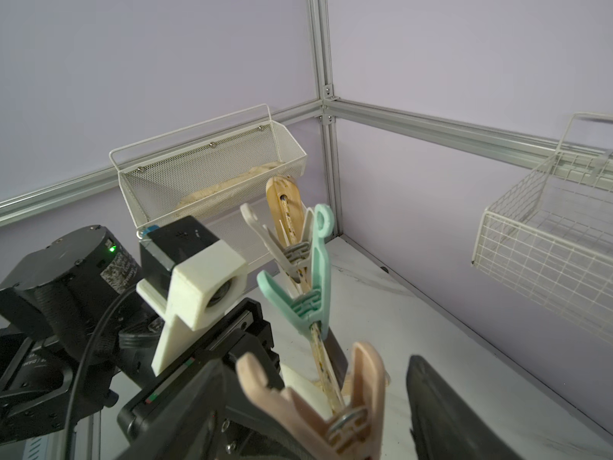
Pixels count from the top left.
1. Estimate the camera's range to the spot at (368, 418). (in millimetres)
around 88 mm
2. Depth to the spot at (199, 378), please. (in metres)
around 0.084 m
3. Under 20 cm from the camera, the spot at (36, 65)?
nope
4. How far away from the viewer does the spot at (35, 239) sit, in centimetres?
around 46.8 cm
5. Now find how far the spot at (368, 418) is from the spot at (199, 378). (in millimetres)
around 57 mm
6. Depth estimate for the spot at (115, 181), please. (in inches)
around 19.0 in
